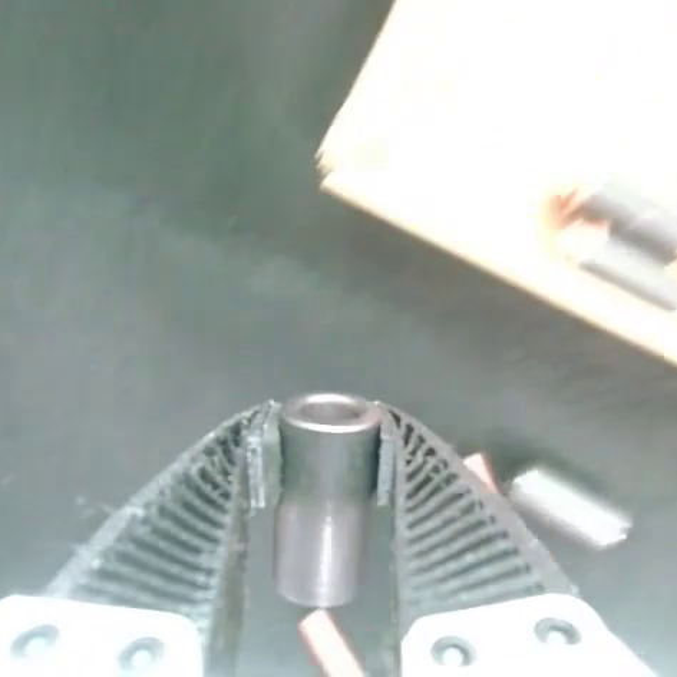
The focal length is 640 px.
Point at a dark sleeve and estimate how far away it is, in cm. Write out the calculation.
Position in the image: (317, 507)
Edge pixels: (279, 498), (371, 503)
Apparent size = sqrt((371 - 279)^2 + (503 - 498)^2) = 92 px
True size: about 1.7 cm
Depth = focal length * true size / apparent size = 640 * 1.7 / 92 = 11.8 cm
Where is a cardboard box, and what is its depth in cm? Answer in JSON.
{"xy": [486, 161], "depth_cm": 21.9}
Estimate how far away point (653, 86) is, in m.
0.21
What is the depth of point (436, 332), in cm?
22.9
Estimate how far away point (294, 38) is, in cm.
22.7
